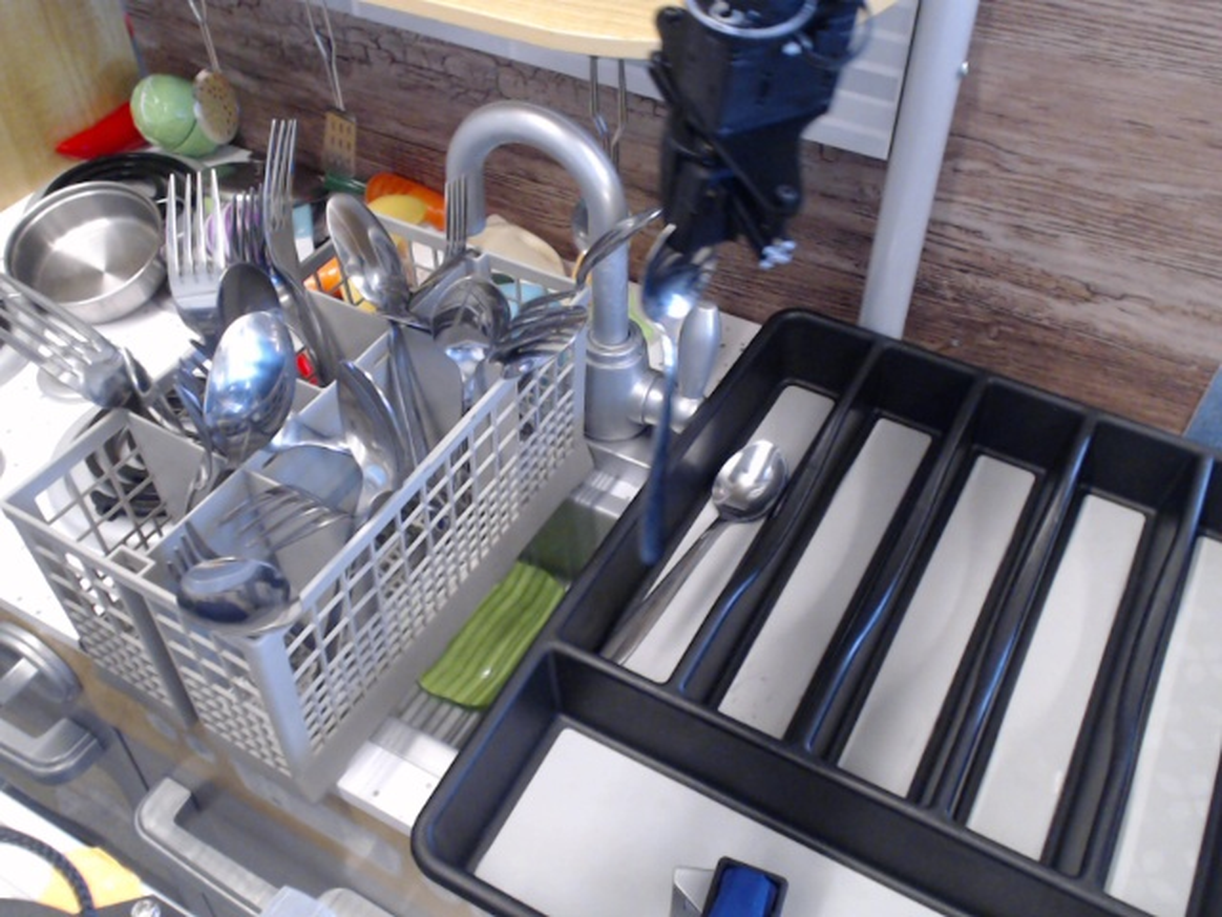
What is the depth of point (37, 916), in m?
0.256
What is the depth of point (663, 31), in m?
0.413
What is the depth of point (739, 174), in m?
0.385
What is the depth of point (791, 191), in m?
0.380
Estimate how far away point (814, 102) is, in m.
0.393
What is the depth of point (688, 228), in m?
0.428
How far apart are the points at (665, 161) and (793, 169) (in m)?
0.061
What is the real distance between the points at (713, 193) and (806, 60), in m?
0.055
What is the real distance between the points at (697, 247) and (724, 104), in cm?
6.9
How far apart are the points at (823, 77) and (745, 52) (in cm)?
3.8
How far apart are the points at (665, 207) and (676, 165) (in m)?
0.024
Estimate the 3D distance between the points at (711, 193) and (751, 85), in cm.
4.3
